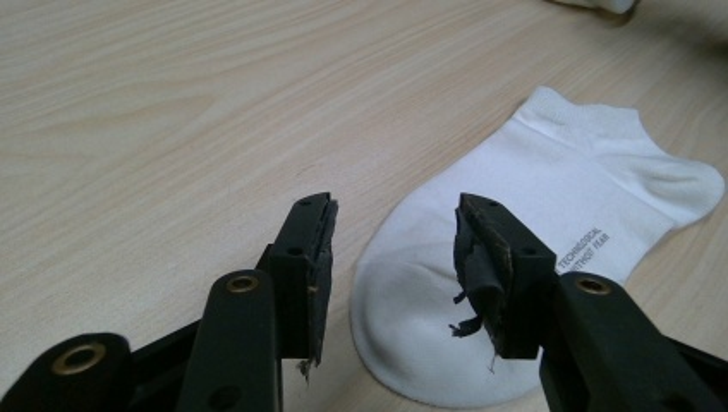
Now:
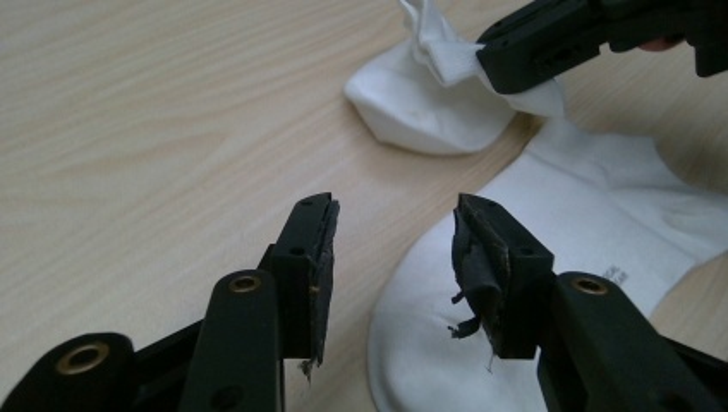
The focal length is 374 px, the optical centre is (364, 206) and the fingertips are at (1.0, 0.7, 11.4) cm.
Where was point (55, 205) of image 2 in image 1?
[41, 159]
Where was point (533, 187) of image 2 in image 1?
[519, 153]
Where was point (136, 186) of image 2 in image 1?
[123, 143]
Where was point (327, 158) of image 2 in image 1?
[316, 122]
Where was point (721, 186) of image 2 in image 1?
[704, 156]
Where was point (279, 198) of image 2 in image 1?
[266, 157]
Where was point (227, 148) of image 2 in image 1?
[216, 110]
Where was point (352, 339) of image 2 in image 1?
[336, 290]
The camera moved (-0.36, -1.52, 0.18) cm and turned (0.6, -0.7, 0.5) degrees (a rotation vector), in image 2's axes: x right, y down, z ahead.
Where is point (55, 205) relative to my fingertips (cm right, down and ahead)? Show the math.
Same point in image 1: (41, 159)
Lens distortion: small
Without the rotation = (41, 159) rotated by (-0.6, 0.7, -0.5) degrees = (49, 166)
Parallax in y = 166 − 205 = -39 px
Pixels from centre = 166 − 206 = -40 px
Depth = (focal length × move down − pixels from centre × move ahead) ÷ parallax = (374 × (-1.52) − (-40) × 0.18) ÷ (-39) = (-568.48 − (-7.2)) ÷ (-39) = -561.28 ÷ (-39) = 14.4 cm
Right of the camera = (x − centre x) × depth ÷ focal length = (55 − 364) × 14.4 ÷ 374 = -11.9 cm
Down from the camera = (y − centre y) × depth ÷ focal length = (205 − 206) × 14.4 ÷ 374 = 0.0 cm
From the fingertips = (right, down, depth) − fingertips = (-11.9, 0.0, 14.4) − (1.0, 0.7, 11.4) = (-12.9, -0.7, 3.0) cm
Would closing now pinch that exact spot? no
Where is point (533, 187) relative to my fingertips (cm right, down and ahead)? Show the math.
Same point in image 1: (519, 153)
Lens distortion: small
Without the rotation = (519, 153) rotated by (-0.6, 0.7, -0.5) degrees = (524, 155)
Parallax in y = 155 − 187 = -32 px
Pixels from centre = 155 − 206 = -51 px
Depth = (focal length × move down − pixels from centre × move ahead) ÷ parallax = (374 × (-1.52) − (-51) × 0.18) ÷ (-32) = (-568.48 − (-9.18)) ÷ (-32) = -559.3 ÷ (-32) = 17.5 cm
Right of the camera = (x − centre x) × depth ÷ focal length = (533 − 364) × 17.5 ÷ 374 = 7.9 cm
Down from the camera = (y − centre y) × depth ÷ focal length = (187 − 206) × 17.5 ÷ 374 = -0.9 cm
From the fingertips = (right, down, depth) − fingertips = (7.9, -0.9, 17.5) − (1.0, 0.7, 11.4) = (6.9, -1.6, 6.1) cm
Would closing now pinch that exact spot? no
